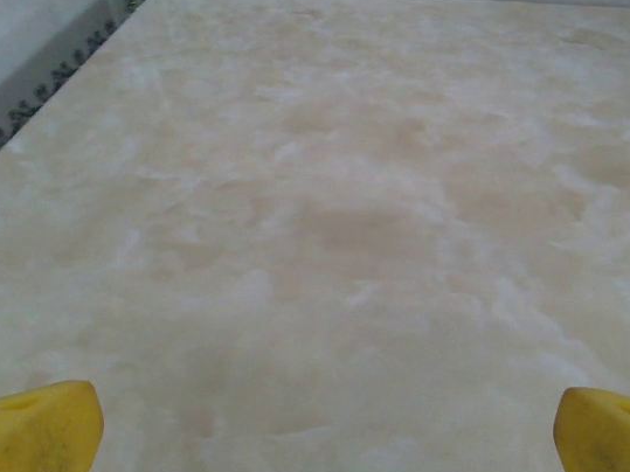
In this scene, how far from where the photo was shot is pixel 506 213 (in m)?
0.230

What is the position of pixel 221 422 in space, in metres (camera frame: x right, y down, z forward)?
(-0.034, 0.069, 0.169)

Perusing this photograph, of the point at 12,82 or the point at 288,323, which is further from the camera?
the point at 12,82

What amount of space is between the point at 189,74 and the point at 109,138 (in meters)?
0.079

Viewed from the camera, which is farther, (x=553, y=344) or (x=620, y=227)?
(x=620, y=227)

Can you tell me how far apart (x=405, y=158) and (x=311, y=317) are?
0.114 metres

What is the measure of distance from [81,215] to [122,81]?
130 millimetres

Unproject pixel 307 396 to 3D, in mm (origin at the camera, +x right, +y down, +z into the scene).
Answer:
(-3, 61, 174)

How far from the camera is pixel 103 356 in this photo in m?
0.189

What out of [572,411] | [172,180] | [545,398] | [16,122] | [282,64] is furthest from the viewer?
[16,122]

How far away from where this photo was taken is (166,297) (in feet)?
0.677

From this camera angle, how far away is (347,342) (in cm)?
18.8

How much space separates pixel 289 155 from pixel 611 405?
212mm

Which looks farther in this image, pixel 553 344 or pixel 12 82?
pixel 12 82

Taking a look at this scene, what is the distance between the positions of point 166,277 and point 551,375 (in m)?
0.168

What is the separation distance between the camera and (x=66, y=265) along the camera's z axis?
22.0cm

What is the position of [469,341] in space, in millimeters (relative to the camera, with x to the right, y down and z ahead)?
(63, 43, 185)

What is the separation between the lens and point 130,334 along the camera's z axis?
0.195m

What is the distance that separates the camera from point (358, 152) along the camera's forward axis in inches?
10.43

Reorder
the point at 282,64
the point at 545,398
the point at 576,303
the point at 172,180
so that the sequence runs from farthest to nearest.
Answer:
1. the point at 282,64
2. the point at 172,180
3. the point at 576,303
4. the point at 545,398

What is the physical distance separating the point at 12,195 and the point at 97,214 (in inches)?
2.19

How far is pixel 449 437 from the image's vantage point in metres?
0.162

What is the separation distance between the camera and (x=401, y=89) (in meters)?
0.304
